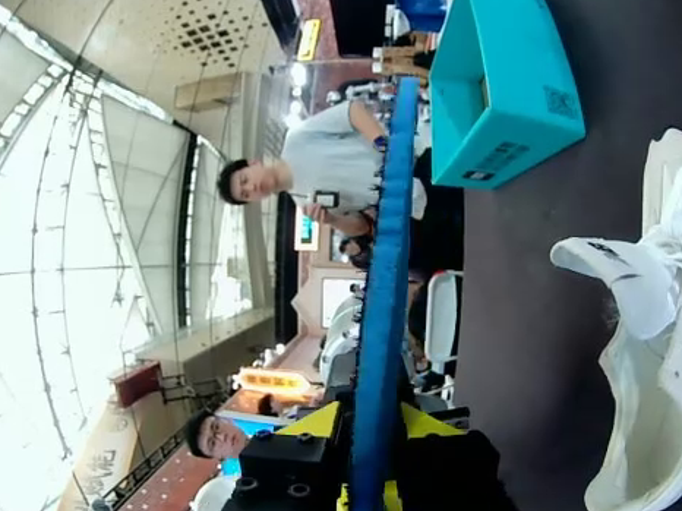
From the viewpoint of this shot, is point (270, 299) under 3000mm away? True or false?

False

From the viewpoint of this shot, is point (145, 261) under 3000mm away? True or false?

False

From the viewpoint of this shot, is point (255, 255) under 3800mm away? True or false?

False

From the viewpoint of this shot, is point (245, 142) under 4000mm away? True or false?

False

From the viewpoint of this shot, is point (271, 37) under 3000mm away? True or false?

False

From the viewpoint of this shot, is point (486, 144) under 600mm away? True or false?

True

